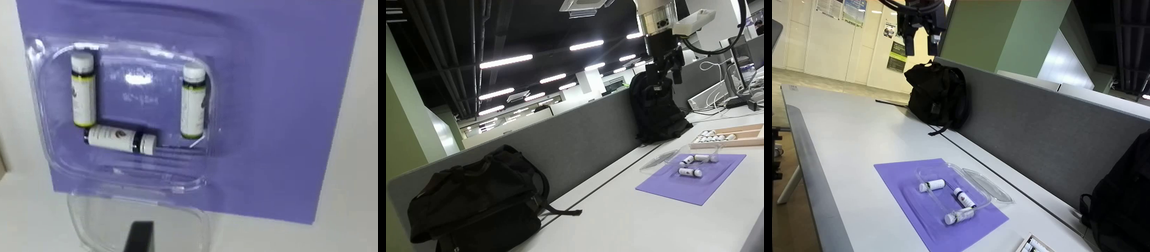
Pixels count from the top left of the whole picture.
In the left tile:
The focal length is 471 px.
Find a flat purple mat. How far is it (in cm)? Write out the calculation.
Pixel: (288, 101)
Edge pixels: (32, 90), (338, 110)
Apparent size = sqrt((338 - 32)^2 + (110 - 90)^2) = 307 px
Real size ≈ 33.0 cm
Depth = focal length * real size / apparent size = 471 * 33.0 / 307 = 50.6 cm
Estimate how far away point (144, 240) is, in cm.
14.1
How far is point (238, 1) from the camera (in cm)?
43.3
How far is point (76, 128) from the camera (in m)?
0.541
